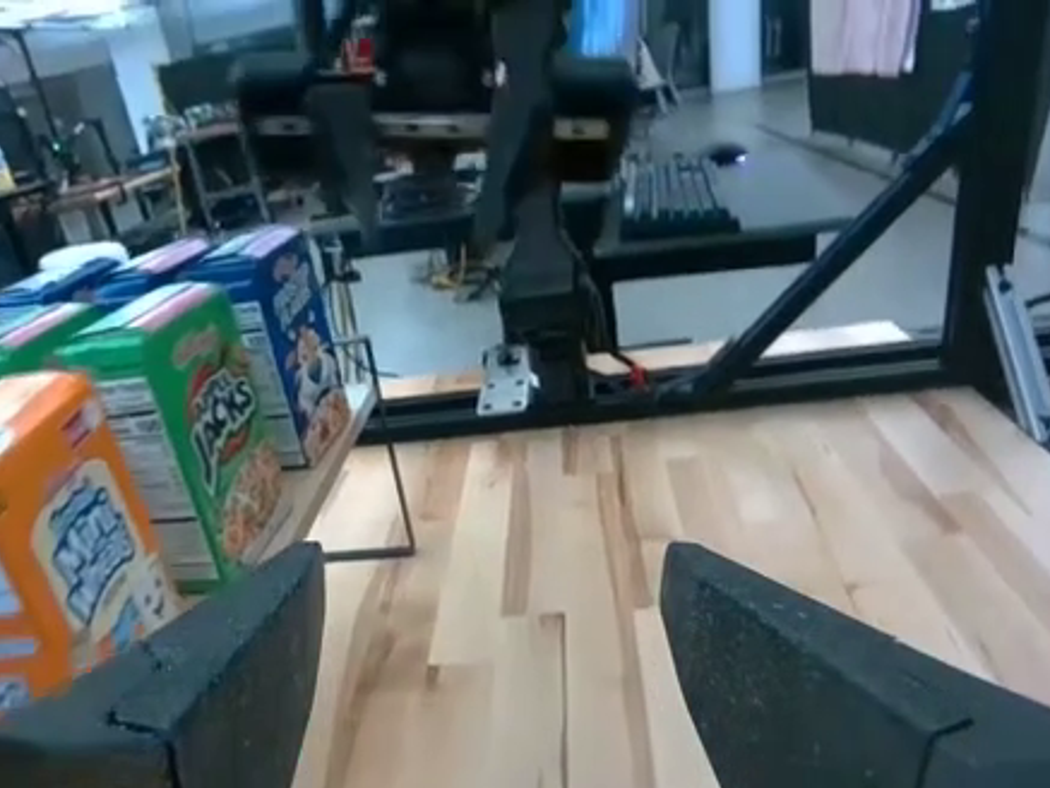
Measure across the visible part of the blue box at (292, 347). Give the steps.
Real span ≈ 13.1 cm
Edges: (236, 239), (337, 435)
Apparent span = √((337 − 236)² + (435 − 239)²) = 220 px
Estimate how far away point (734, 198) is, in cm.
121.3
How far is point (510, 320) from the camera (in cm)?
72.4
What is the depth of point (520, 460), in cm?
71.8
